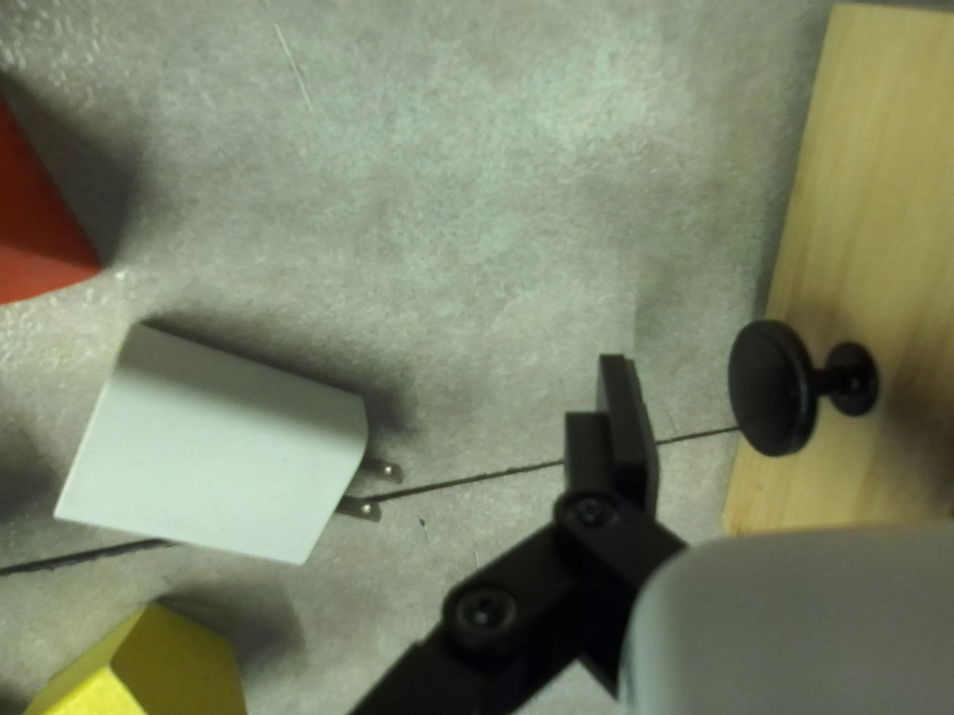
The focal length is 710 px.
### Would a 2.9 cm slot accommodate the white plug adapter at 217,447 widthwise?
No.

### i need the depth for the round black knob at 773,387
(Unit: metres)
0.164

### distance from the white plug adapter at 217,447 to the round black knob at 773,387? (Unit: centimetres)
12.2

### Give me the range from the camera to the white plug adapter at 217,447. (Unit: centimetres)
14.6

